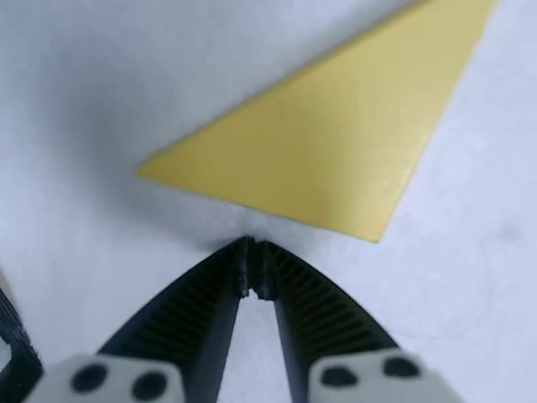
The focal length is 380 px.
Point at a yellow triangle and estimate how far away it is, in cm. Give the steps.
Pixel: (321, 151)
Endpoints: (305, 69), (390, 215)
Size in pixels = sqrt((390 - 305)^2 + (215 - 69)^2) = 169 px
Physical size: about 5.0 cm
Depth = focal length * physical size / size in pixels = 380 * 5.0 / 169 = 11.2 cm
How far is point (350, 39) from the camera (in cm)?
9.9
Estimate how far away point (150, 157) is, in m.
0.12
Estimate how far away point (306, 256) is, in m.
0.13
